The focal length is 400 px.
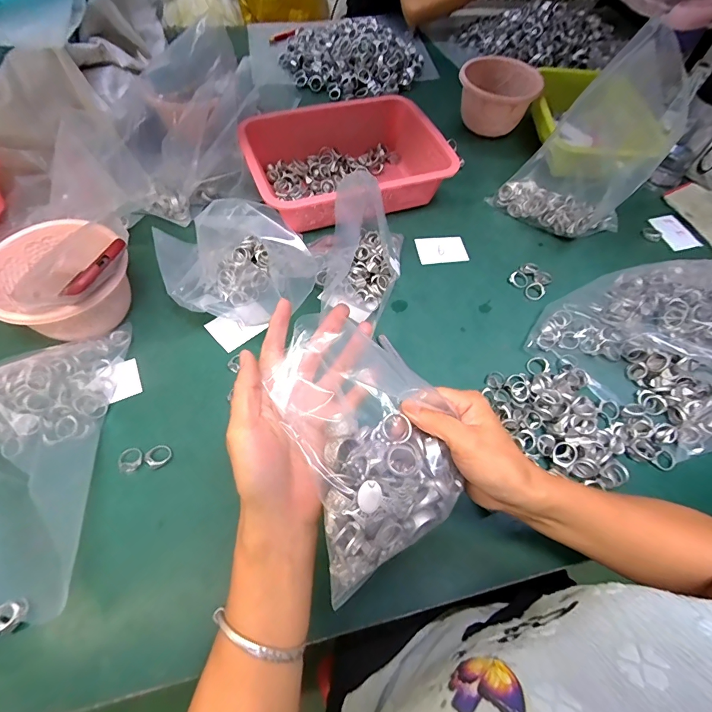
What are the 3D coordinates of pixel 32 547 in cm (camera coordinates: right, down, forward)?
(-30.5, 18.0, 37.6)

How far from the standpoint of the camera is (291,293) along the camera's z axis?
557 millimetres

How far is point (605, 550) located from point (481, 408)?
0.511ft

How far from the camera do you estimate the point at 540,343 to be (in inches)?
20.78

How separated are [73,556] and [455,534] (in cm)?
36.5

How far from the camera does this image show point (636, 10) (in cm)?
119.3

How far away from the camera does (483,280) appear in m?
0.585

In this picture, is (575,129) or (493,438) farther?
(575,129)

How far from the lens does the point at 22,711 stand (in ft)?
1.042

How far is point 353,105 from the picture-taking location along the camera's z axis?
712 millimetres

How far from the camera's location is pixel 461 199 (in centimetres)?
68.9

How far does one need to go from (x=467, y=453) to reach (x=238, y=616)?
17.8 cm

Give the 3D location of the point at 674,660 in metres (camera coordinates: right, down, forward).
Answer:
(0.156, 0.149, 0.196)

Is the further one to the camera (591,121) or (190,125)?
(591,121)

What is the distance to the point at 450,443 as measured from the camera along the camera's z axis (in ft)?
0.920

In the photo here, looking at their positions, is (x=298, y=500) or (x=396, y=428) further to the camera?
(x=396, y=428)

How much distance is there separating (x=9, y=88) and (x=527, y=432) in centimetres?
84.4

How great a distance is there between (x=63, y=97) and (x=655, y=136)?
0.991 metres

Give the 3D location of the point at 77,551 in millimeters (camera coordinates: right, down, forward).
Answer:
(-262, 184, 376)

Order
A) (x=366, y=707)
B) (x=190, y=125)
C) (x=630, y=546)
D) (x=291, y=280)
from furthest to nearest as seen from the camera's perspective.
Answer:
(x=190, y=125), (x=291, y=280), (x=366, y=707), (x=630, y=546)

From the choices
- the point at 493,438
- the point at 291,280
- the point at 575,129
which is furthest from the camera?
the point at 575,129

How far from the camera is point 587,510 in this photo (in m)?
0.297

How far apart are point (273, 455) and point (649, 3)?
1.689m
